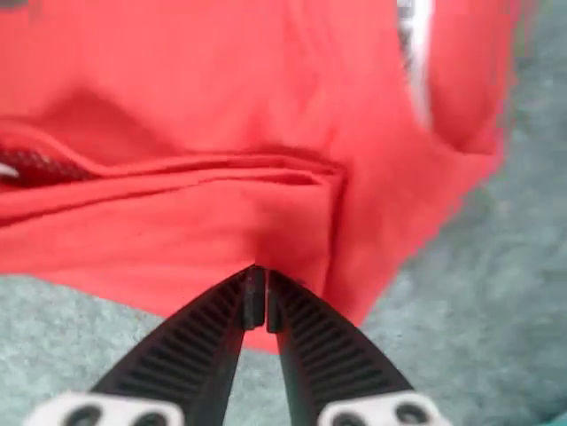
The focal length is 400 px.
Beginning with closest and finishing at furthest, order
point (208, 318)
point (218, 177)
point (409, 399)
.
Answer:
point (409, 399)
point (208, 318)
point (218, 177)

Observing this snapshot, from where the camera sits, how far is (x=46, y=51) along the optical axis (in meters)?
0.118

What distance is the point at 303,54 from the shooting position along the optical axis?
11.9 centimetres

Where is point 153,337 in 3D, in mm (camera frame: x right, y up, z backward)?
(-30, -30, -94)

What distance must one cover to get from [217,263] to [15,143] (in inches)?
2.92

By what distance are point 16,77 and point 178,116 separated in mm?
49

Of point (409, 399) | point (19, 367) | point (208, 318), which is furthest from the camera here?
point (19, 367)

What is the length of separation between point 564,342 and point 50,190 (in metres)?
0.193

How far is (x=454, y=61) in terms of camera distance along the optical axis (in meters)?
0.120

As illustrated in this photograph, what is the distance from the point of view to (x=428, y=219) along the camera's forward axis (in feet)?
0.434

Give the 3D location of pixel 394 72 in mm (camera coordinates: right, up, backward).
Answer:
(34, 41, -121)

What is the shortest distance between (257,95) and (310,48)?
0.021 metres

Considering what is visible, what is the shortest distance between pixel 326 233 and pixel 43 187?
9.3 centimetres

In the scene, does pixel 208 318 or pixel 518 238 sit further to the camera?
pixel 518 238

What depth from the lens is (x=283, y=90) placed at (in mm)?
122

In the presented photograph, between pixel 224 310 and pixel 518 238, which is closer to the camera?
pixel 224 310

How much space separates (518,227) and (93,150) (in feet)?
0.471

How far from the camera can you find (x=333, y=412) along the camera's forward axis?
72 mm

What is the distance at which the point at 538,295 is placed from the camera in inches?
5.80

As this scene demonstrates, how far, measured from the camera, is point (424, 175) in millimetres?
126

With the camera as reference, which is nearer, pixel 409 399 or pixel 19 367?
pixel 409 399

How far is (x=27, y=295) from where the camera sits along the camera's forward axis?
0.149 meters

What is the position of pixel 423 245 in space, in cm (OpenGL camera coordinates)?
(5.0, -1.2, -13.9)
